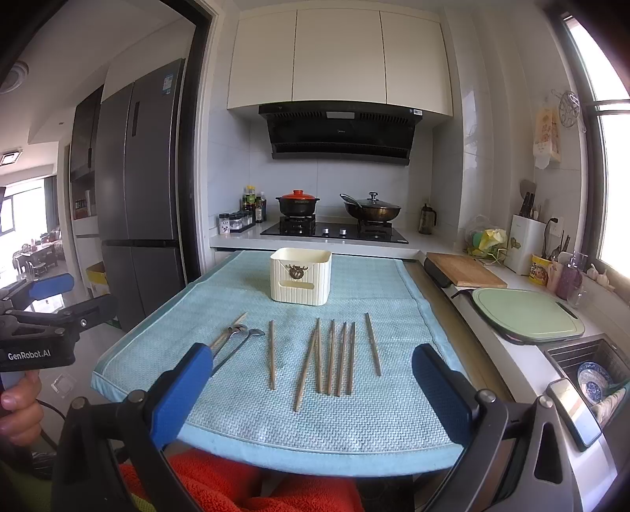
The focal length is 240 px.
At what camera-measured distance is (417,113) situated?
989mm

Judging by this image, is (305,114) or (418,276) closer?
(418,276)

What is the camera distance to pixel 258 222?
1572 mm

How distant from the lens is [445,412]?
7.2 cm

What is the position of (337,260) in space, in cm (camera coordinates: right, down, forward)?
(11.3, -5.1, 104.6)

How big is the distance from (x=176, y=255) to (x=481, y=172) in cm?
166.9

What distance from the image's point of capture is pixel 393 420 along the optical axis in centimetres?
31.3

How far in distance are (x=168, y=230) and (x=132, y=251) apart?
38.1cm

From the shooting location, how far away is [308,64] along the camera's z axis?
0.960 metres

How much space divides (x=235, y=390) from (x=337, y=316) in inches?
13.23

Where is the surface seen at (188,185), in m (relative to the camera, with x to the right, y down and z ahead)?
(-0.599, -0.424, 1.017)

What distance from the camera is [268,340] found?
0.518m

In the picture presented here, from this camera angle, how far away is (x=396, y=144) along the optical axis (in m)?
1.270

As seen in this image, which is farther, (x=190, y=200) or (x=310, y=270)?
(x=190, y=200)

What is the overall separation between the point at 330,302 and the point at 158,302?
119.6 centimetres

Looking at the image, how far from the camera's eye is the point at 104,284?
1410 mm

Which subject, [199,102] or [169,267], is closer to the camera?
[199,102]

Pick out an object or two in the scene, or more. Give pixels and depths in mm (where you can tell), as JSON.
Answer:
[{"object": "light blue textured cloth", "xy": [354, 418], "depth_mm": 323}, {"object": "green board", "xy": [526, 314]}, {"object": "desk", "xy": [165, 342], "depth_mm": 471}, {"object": "cream-coloured ribbed utensil holder", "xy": [300, 281], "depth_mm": 654}, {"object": "sink", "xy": [567, 354]}, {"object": "wooden cutting board", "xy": [465, 269], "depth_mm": 734}]
